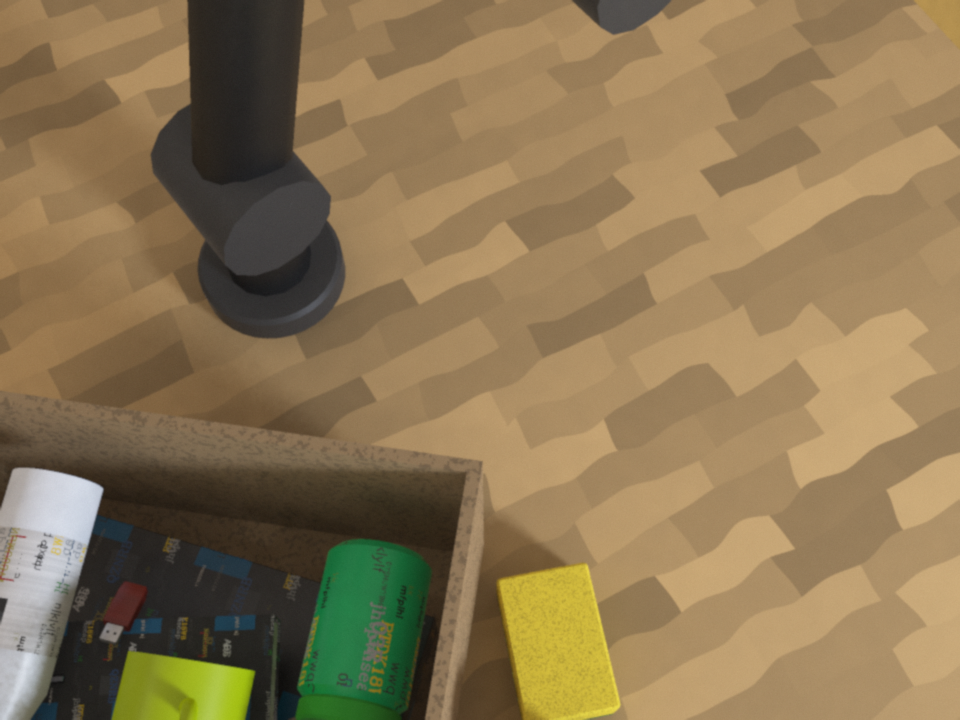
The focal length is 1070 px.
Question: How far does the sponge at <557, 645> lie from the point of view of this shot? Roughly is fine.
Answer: Estimated at 0.82 m.

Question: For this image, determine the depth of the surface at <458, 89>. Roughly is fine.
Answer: Around 1.10 m.

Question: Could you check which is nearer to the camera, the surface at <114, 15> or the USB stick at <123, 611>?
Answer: The USB stick at <123, 611> is the nearer one.

